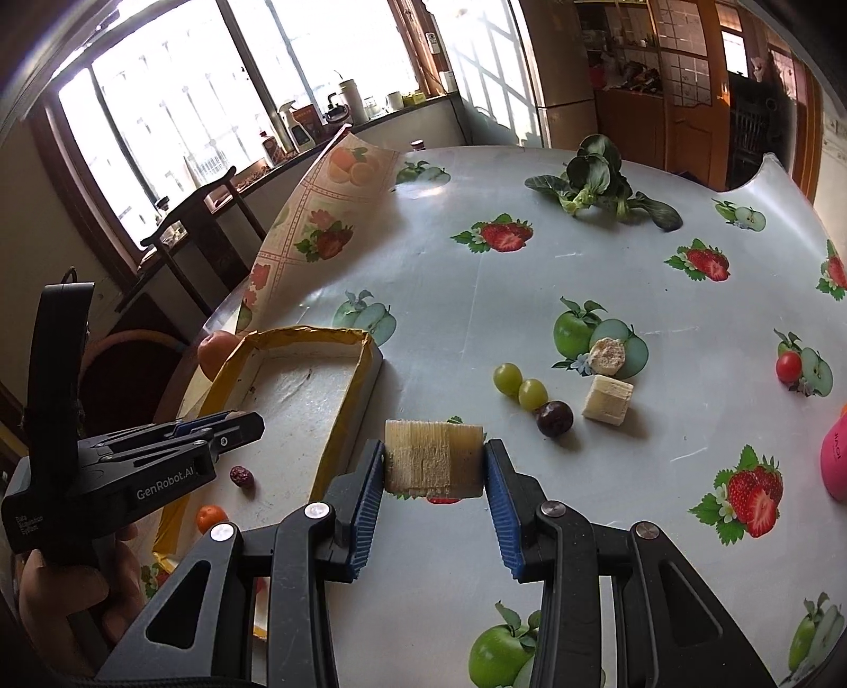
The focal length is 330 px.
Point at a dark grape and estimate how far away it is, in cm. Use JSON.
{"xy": [555, 418], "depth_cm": 22.3}
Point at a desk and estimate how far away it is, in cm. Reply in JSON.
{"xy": [477, 328], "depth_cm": 31.1}
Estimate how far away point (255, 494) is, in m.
0.268
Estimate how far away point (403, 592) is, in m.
0.188
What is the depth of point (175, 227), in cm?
90.6
